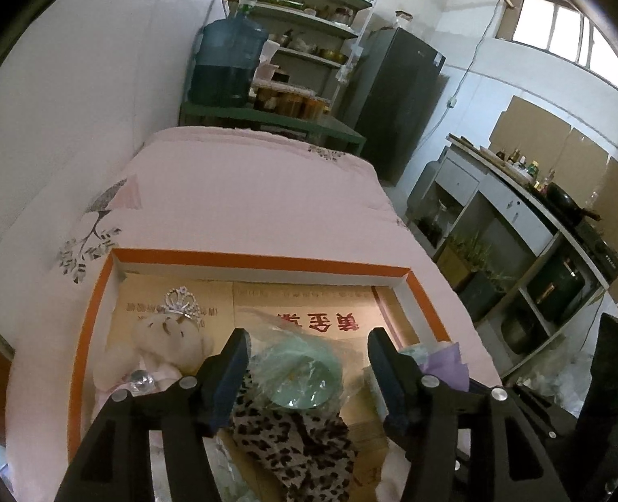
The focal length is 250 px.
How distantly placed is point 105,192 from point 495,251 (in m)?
1.688

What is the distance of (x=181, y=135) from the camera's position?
1.435 ft

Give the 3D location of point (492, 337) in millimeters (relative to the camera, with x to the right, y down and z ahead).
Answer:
(941, 424, 956)

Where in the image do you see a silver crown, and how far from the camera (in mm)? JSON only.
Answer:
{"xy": [181, 302], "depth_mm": 146}

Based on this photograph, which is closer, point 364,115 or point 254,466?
point 254,466

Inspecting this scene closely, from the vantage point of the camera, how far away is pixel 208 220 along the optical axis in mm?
270

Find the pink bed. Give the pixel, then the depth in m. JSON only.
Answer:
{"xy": [249, 196], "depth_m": 0.335}

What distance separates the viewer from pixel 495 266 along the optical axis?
3.819 feet

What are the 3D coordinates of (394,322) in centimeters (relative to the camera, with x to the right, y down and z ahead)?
(8.7, 7.2, 23.5)

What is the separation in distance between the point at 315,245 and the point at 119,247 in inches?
8.30

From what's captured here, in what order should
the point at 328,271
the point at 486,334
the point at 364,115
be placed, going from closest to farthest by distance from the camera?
the point at 328,271 < the point at 486,334 < the point at 364,115

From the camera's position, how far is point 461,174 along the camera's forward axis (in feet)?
3.850

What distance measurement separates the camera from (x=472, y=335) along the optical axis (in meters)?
0.267

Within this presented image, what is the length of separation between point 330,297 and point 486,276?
3.912 ft

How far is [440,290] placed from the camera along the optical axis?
0.319 m

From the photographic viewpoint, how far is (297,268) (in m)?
0.219

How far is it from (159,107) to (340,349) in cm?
70.2

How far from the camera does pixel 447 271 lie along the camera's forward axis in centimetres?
124.3

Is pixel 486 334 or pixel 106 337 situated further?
pixel 486 334
